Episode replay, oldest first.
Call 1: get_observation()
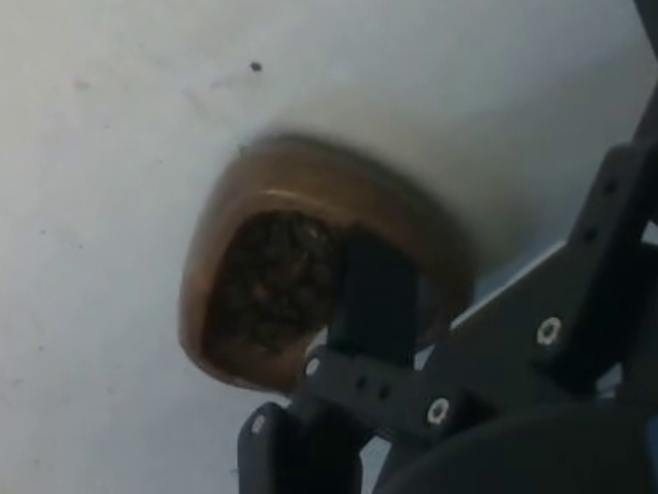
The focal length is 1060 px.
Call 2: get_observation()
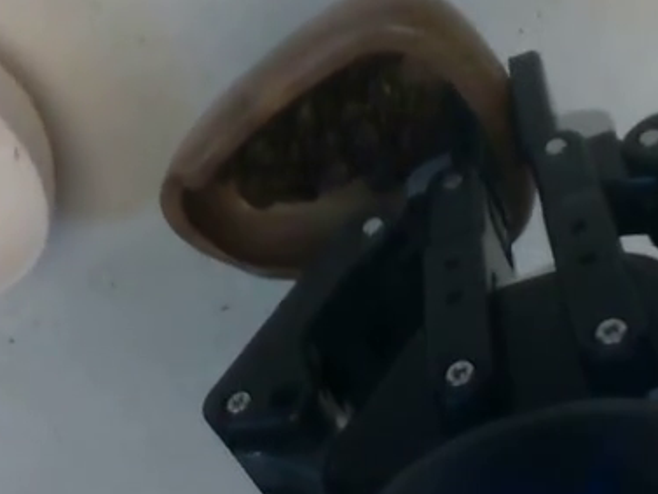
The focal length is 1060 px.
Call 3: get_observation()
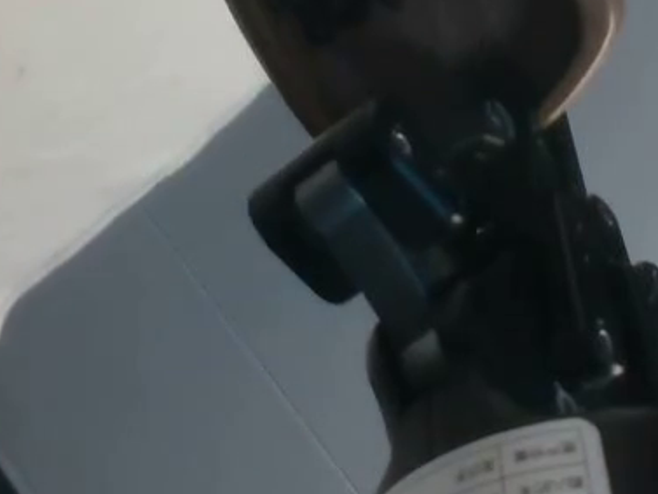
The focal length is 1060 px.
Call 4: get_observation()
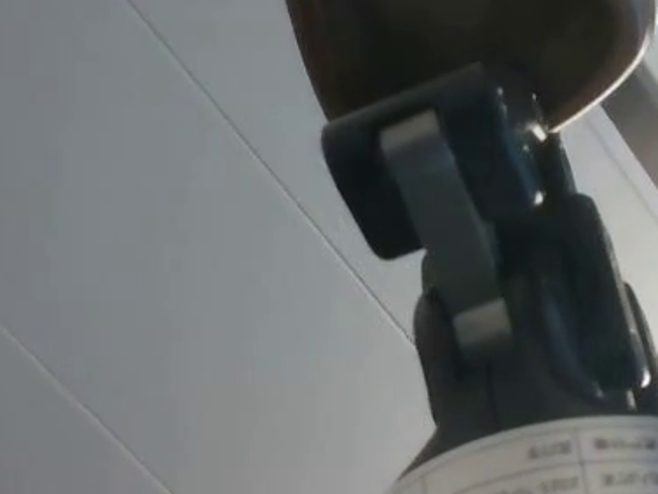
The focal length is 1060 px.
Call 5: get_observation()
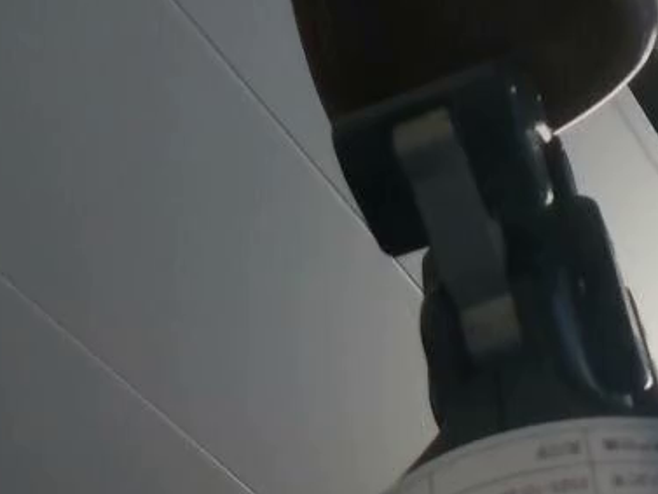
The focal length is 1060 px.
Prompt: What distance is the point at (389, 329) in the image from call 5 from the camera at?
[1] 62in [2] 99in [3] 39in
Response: [1]

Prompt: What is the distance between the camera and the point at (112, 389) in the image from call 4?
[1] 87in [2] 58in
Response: [2]

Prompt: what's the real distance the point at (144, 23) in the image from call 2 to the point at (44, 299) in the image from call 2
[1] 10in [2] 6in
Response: [2]

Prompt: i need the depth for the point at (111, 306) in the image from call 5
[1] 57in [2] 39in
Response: [1]

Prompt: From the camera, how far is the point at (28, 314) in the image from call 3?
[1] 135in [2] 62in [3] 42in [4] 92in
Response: [2]

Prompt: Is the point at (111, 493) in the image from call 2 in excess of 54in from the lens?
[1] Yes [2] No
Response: [2]

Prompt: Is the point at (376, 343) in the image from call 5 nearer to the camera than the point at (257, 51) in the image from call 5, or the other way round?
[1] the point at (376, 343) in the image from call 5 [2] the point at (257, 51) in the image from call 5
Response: [2]

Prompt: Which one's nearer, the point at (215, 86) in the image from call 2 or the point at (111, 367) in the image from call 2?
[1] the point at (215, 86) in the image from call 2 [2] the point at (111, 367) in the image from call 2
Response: [1]

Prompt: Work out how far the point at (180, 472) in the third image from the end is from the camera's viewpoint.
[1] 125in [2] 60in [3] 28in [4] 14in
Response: [2]

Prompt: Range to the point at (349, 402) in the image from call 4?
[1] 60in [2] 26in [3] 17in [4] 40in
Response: [1]

